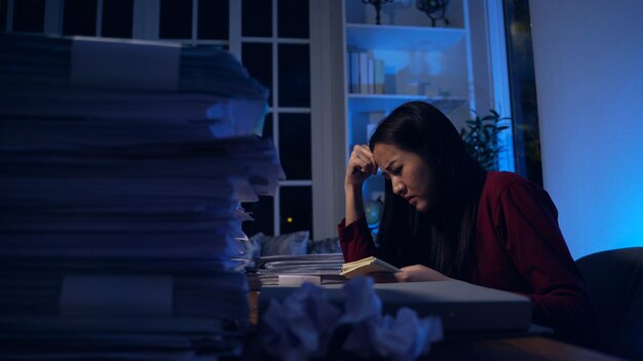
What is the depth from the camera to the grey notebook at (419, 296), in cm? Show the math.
Edges: (258, 305), (532, 305)
True span parallel to the image plane ≈ 23.5 cm
Span in pixels = 532 - 258 = 274 px
Focal length ≈ 470 px
Depth = focal length × true span / span in pixels = 470 × 23.5 / 274 = 40.3 cm
